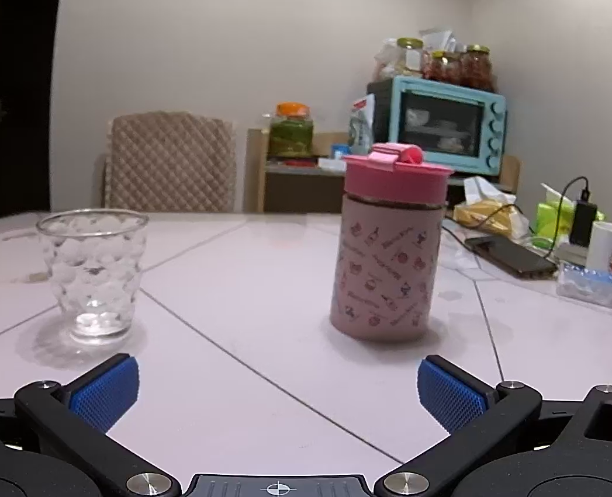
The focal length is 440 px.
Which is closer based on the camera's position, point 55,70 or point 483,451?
point 483,451

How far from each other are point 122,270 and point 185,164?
3.625 feet

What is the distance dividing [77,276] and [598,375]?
39.8 centimetres

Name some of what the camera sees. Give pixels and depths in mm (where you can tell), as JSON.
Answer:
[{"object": "dimpled clear glass", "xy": [93, 272]}, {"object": "capped pink patterned bottle", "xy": [388, 244], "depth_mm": 313}]

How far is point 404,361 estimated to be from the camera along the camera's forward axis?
12.08 inches

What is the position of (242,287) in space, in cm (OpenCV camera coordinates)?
(-6.2, 3.8, 42.5)

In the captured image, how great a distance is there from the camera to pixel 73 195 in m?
1.385

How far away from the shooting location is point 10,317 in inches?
11.78

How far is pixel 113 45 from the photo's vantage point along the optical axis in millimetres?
1288

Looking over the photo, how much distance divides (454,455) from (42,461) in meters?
0.072

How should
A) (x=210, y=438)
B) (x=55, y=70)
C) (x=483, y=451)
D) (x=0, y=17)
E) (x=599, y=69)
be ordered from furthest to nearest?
(x=0, y=17) > (x=55, y=70) > (x=599, y=69) > (x=210, y=438) > (x=483, y=451)

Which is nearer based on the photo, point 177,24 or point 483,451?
point 483,451

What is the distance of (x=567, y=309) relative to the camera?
1.389 ft

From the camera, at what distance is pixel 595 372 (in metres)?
0.291

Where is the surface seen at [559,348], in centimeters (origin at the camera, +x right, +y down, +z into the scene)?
(22.5, 8.7, 33.4)

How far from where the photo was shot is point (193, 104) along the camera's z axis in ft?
4.612

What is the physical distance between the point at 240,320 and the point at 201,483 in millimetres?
296

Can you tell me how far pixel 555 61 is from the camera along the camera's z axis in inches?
44.20
